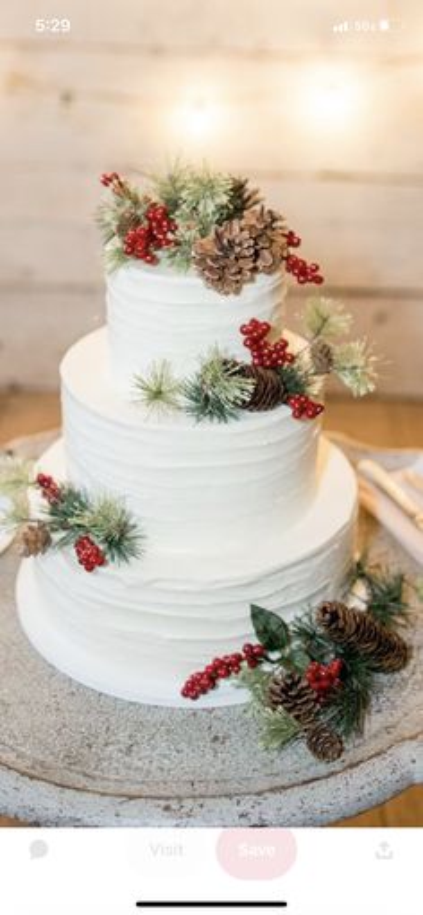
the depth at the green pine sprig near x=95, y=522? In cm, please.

Approx. 148.4cm

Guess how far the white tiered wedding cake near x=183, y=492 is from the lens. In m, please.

Approx. 1.478m

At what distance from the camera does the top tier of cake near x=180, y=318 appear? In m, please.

Approx. 1.461m

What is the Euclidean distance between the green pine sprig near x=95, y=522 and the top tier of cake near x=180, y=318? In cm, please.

Approx. 17.0cm

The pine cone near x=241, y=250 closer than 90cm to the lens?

No

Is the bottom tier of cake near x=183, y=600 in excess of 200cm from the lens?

No

